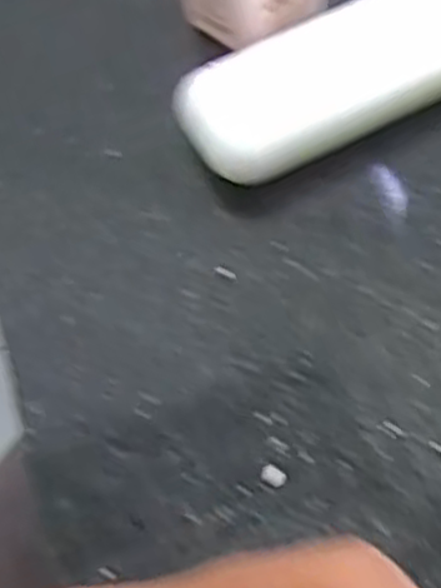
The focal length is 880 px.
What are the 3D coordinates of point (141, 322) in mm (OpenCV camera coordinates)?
(-24, 8, 273)

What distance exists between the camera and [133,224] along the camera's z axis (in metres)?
0.29

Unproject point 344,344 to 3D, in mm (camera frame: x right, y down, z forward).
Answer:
(36, 15, 259)

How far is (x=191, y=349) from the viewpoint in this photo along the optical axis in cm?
26.7

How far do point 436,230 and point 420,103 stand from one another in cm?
4.7

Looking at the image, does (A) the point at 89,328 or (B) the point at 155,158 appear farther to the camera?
(B) the point at 155,158

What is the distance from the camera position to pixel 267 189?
0.964ft

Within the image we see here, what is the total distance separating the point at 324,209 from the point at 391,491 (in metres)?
0.10

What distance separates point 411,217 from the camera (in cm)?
27.9

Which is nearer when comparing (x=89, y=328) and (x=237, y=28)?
(x=89, y=328)

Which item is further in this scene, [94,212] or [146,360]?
[94,212]

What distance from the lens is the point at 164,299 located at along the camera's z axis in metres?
0.28

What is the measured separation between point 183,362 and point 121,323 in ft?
0.08

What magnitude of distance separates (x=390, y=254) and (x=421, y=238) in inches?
0.46

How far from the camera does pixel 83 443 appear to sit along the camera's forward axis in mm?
256

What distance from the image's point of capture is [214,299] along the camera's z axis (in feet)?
0.90

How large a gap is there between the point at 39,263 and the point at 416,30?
0.16 m

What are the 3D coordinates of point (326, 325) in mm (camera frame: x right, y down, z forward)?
(32, 9, 263)

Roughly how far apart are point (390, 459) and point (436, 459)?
0.01 meters

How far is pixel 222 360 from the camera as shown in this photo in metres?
0.27

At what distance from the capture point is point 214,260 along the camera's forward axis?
0.926 feet
